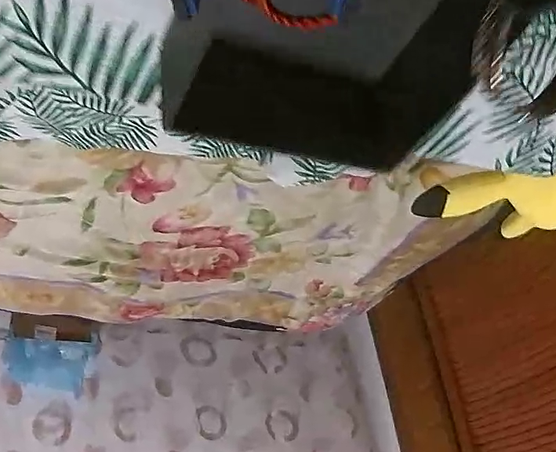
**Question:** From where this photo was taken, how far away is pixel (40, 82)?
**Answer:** I'd estimate 22.2 centimetres.

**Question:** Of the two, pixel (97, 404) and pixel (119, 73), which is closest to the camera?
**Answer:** Pixel (119, 73) sits closer.

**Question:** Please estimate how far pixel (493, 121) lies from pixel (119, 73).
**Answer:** Estimated: 26.6 centimetres.

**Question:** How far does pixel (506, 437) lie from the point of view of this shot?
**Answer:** Close to 106.9 centimetres.

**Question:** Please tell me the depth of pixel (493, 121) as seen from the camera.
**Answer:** Approximately 33.3 centimetres.

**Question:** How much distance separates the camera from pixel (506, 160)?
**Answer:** The camera is 39.0 centimetres from pixel (506, 160).

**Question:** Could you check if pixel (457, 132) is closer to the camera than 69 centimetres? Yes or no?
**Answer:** Yes.

